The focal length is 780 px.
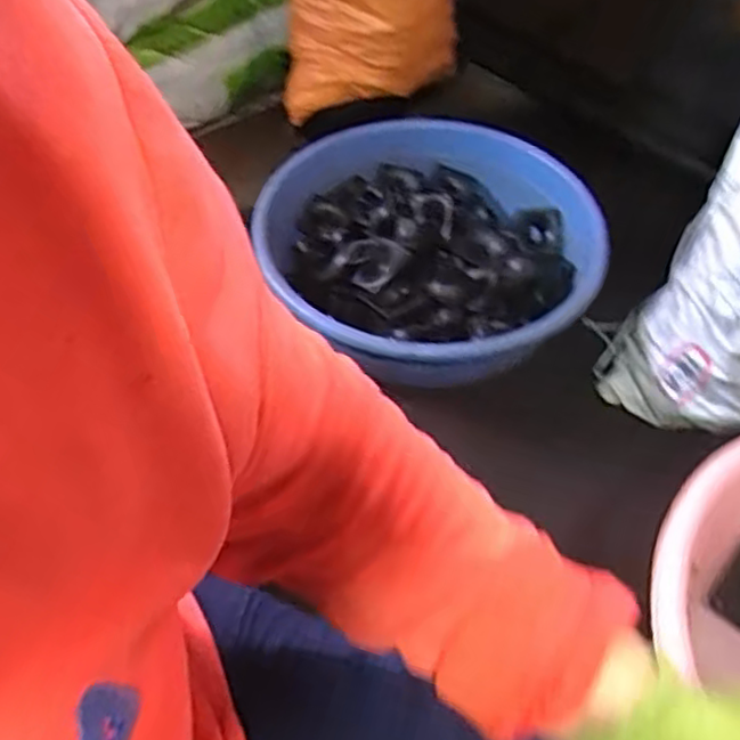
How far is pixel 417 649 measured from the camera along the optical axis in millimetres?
352

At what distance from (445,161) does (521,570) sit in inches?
54.94

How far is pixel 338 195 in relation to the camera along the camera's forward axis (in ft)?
5.39

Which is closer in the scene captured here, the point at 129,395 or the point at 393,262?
the point at 129,395

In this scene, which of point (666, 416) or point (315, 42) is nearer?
point (666, 416)

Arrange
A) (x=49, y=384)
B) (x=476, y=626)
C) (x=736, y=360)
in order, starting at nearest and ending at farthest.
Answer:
(x=49, y=384)
(x=476, y=626)
(x=736, y=360)

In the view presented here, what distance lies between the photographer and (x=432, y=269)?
1356mm

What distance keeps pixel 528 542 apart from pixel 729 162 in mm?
1045

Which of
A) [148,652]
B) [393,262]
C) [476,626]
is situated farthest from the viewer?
[393,262]

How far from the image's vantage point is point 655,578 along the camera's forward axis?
651 millimetres

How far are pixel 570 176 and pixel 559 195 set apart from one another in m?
0.04

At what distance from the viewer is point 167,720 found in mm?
206

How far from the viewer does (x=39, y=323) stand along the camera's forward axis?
0.511ft

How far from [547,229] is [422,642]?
1.28 m

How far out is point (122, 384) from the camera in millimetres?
173

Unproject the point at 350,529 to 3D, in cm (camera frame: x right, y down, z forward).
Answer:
(-0.8, 7.0, 34.8)

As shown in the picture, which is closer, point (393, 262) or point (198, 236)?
point (198, 236)

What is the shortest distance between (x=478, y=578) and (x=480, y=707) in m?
0.06

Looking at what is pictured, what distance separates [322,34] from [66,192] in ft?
5.09

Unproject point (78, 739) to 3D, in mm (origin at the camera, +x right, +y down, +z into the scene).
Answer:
(-62, 78, 171)

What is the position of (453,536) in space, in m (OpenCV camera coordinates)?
(0.036, 0.072, 0.343)

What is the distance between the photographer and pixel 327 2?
5.071 feet

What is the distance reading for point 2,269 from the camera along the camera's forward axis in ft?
0.48
